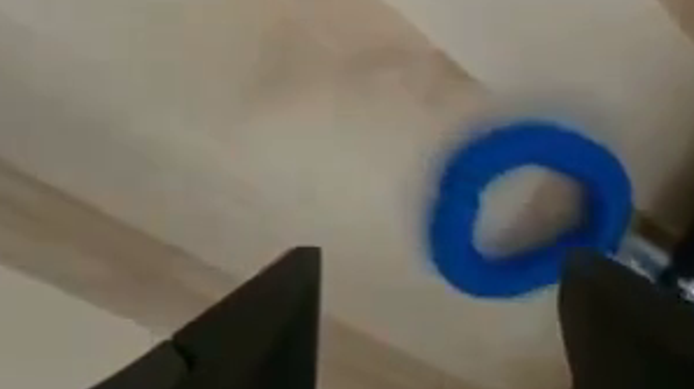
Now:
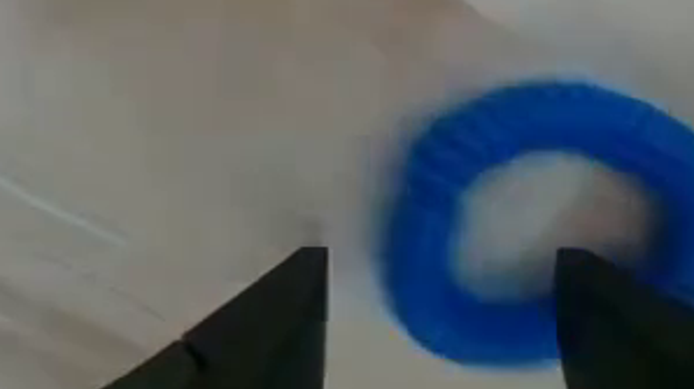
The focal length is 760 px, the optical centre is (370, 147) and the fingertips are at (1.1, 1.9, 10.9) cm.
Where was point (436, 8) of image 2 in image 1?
[460, 84]
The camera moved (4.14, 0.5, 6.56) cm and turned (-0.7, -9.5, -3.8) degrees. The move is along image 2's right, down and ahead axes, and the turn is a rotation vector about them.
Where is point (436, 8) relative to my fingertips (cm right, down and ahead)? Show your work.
Match in image 1: (460, 84)
Lens distortion: small
Without the rotation = (460, 84) rotated by (0.7, 9.5, 3.8) degrees = (596, 83)
Disparity in x = 596 - 436 = 160 px
Pixels from centre = 596 - 370 = 226 px
Depth = (focal length · move right - pixels from centre · move ahead) / disparity = (760 · 4.14 - 226 · 6.56) / 160 = (3146.4 - 1482.56) / 160 = 1663.84 / 160 = 10.4 cm
Right of the camera = (x - centre x) · depth / focal length = (436 - 370) · 10.4 / 760 = 0.9 cm
Down from the camera = (y - centre y) · depth / focal length = (8 - 147) · 10.4 / 760 = -1.9 cm
From the fingertips = (right, down, depth) - fingertips = (0.9, -1.9, 10.4) - (1.1, 1.9, 10.9) = (-0.2, -3.8, -0.5) cm
If I closed now, would that point be between the fingertips? no
